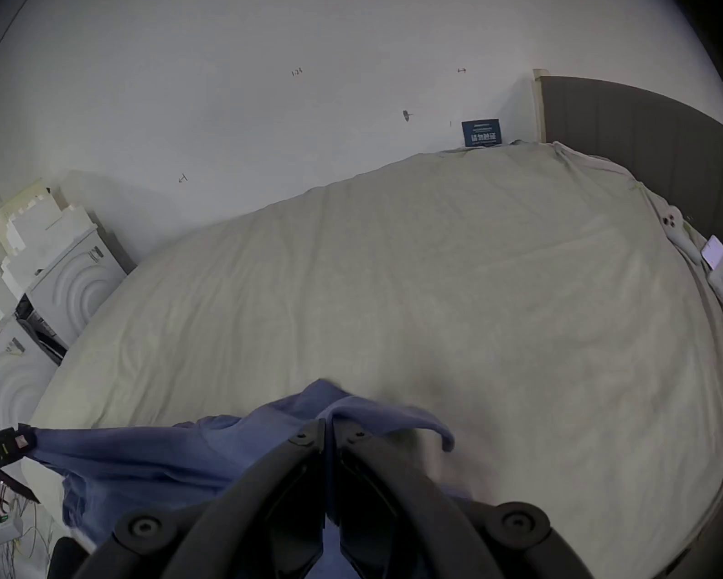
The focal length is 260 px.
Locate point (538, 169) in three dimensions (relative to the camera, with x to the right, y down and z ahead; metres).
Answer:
(0.493, -0.333, 0.569)

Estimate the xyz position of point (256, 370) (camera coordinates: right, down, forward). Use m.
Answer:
(-0.136, 0.106, 0.308)

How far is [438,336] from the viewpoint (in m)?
0.29

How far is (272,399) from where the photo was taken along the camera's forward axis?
27.0 cm

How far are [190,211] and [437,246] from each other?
1.13 m

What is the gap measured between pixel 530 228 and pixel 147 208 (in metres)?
1.49

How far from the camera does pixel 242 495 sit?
0.05 metres

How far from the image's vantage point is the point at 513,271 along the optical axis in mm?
331

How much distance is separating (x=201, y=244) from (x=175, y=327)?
1.618 ft

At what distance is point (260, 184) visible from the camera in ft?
3.20

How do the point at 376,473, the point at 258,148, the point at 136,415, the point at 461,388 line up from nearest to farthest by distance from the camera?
the point at 376,473
the point at 461,388
the point at 136,415
the point at 258,148

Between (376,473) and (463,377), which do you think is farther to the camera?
(463,377)

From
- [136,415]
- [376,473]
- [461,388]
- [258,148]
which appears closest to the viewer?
[376,473]

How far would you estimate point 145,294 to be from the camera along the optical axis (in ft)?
2.06

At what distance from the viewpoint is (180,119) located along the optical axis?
742 millimetres

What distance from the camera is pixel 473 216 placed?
0.46 metres

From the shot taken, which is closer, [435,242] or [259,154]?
[435,242]

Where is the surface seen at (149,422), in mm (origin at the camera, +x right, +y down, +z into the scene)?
(-314, 198, 264)

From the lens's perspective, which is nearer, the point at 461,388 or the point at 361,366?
the point at 461,388

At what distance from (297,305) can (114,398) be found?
1.399ft

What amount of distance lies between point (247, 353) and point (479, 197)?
0.55 m

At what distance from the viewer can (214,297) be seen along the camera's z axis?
0.48 m

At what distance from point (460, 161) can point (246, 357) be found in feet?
2.69
